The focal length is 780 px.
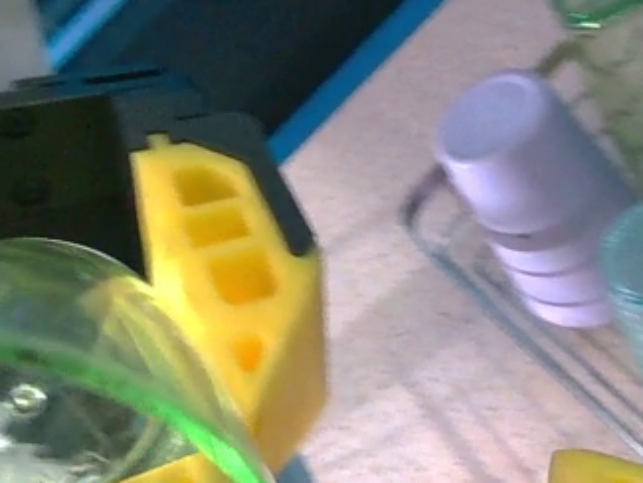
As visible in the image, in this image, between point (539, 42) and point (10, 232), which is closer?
point (10, 232)

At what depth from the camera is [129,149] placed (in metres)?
0.15

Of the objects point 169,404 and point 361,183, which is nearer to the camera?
point 169,404

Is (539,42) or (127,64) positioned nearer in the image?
(539,42)

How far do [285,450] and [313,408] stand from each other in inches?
0.44

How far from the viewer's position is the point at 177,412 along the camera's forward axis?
0.269 feet

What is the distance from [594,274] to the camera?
377 millimetres

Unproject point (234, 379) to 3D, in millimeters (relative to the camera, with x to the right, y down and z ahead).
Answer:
(-13, 21, 120)

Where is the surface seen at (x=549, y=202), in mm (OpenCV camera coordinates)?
(104, -18, 347)

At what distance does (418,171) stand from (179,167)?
0.49 meters

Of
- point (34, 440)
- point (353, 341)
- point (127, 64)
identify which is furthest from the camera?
point (127, 64)

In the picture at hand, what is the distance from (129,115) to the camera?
0.16m

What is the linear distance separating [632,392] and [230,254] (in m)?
0.33

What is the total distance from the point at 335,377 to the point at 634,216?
11.51 inches

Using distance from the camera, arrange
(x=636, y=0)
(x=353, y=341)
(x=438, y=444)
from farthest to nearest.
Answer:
(x=353, y=341)
(x=438, y=444)
(x=636, y=0)

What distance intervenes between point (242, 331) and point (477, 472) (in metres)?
0.35

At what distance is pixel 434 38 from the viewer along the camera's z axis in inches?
28.61

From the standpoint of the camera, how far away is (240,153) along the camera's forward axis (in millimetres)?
154

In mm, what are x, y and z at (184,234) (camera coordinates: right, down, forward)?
(-23, -1, 138)

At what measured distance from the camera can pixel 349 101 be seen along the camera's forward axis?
2.483 ft

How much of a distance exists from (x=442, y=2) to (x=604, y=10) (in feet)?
1.48

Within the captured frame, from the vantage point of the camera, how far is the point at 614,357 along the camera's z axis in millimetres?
422

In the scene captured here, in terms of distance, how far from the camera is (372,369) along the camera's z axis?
1.756ft
